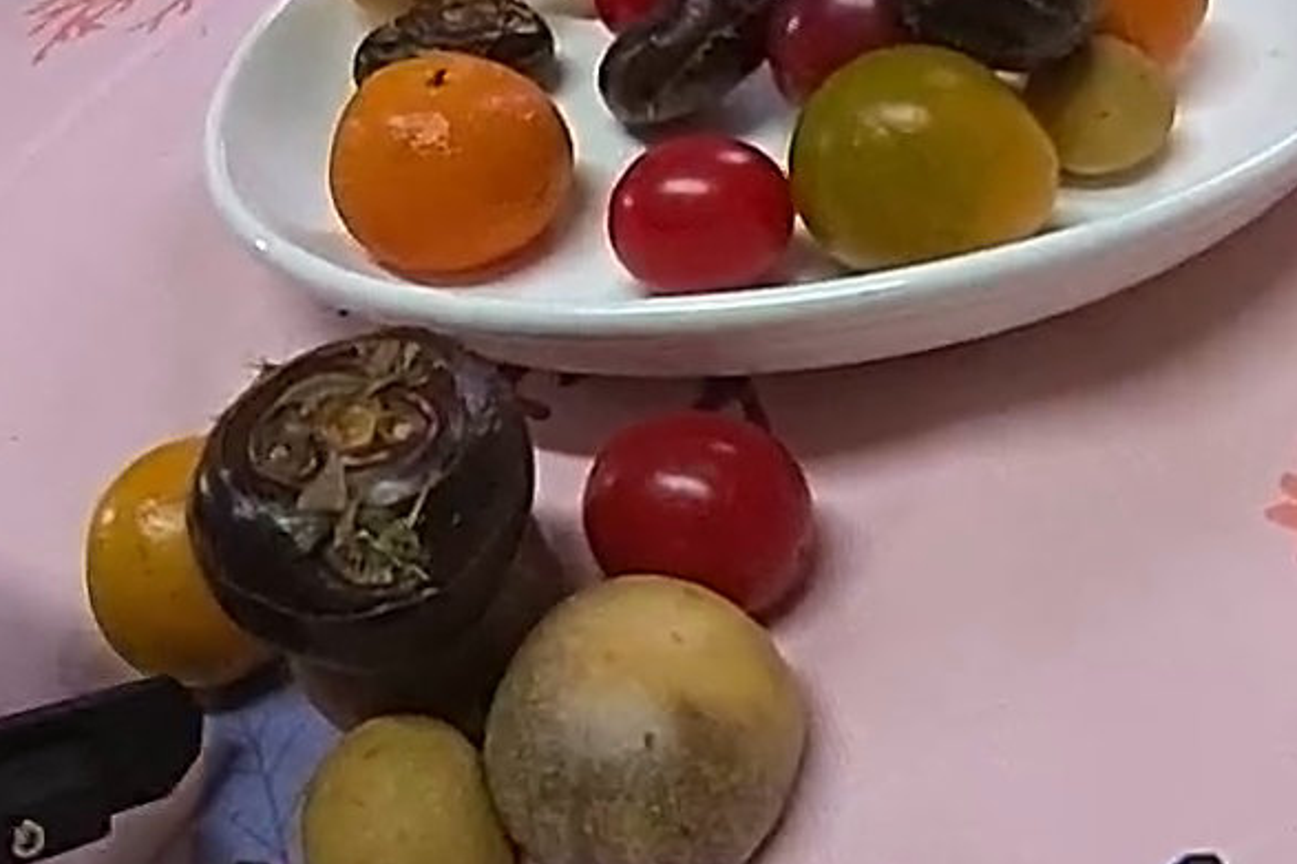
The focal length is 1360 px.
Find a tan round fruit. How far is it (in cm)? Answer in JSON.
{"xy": [646, 725], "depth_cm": 15.7}
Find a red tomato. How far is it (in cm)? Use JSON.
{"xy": [697, 496], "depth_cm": 18.4}
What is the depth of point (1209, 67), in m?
0.259
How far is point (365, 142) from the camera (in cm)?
23.6
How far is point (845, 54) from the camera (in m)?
0.232
